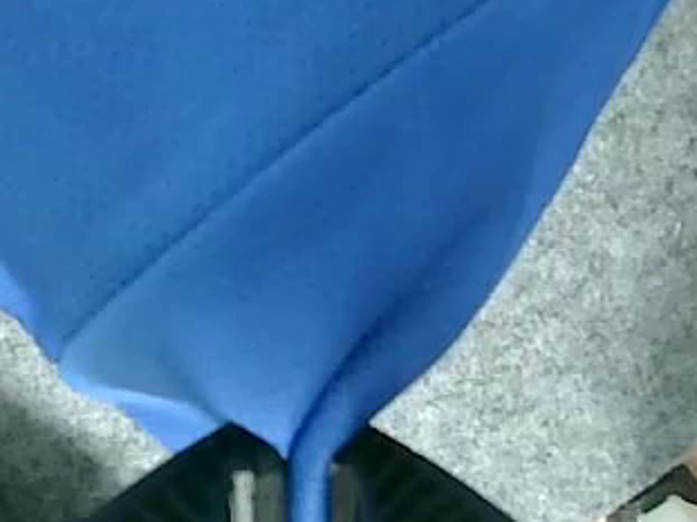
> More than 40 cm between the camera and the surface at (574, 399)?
no
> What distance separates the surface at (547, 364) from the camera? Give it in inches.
7.7
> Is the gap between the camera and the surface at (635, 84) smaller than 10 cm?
no
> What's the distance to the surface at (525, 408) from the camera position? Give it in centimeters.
19.9
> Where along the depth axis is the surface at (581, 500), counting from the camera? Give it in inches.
8.3
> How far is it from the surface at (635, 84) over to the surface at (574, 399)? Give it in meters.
0.064
